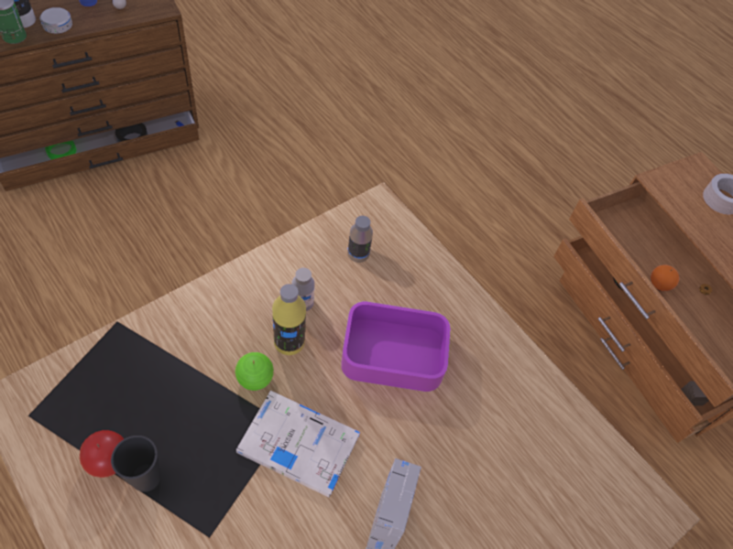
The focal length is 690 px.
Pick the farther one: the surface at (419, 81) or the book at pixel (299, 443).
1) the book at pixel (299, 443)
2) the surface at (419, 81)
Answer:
2
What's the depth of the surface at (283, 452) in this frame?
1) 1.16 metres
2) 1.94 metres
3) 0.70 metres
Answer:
1
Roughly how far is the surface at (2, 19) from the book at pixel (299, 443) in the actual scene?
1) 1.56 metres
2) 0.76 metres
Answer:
1
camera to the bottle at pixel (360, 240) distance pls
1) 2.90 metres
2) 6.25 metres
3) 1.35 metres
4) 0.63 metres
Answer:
3
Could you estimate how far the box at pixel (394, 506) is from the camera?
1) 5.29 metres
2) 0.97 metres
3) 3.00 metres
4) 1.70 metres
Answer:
2
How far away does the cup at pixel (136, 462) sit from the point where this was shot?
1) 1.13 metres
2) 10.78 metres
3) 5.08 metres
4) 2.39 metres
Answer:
1
